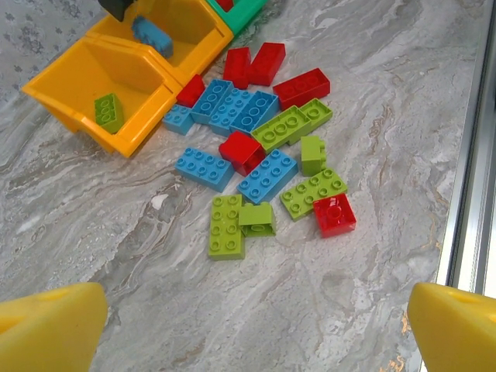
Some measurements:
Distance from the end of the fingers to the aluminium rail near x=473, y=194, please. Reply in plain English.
The straight-line distance between the gripper tips and the aluminium rail near x=473, y=194 is 286 millimetres.
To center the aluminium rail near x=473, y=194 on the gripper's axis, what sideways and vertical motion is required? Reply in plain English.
In the gripper's frame, pointing the fingers straight at the aluminium rail near x=473, y=194 calls for a shift of 207 millimetres right and 59 millimetres down.
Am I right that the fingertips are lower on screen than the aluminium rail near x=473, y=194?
Yes.
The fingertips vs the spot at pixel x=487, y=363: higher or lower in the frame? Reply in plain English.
In the frame, the fingertips appear higher than the spot at pixel x=487, y=363.
